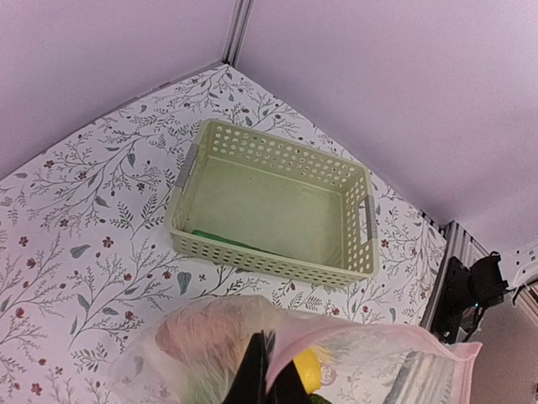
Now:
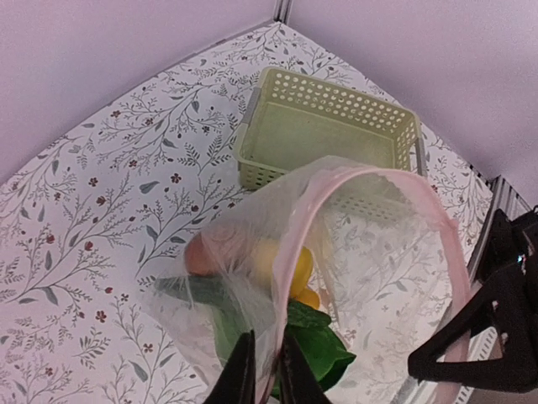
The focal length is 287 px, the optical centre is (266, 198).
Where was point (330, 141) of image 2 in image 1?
[274, 200]
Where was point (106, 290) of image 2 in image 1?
[39, 362]
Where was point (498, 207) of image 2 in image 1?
[452, 254]
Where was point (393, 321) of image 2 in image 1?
[345, 388]
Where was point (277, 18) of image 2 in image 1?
[226, 60]
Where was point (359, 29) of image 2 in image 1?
[309, 73]
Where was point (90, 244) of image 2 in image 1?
[21, 311]
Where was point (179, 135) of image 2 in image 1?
[112, 193]
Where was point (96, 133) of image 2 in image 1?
[28, 185]
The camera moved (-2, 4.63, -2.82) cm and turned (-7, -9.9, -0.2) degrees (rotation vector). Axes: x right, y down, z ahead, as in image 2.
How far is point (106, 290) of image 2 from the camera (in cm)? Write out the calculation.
Match in image 1: (39, 362)
Lens distortion: too large to triangulate
Estimated depth ≈ 34.3 cm
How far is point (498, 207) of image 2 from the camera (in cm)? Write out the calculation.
Match in image 1: (452, 254)
Lens distortion: too large to triangulate
Estimated depth ≈ 51.3 cm
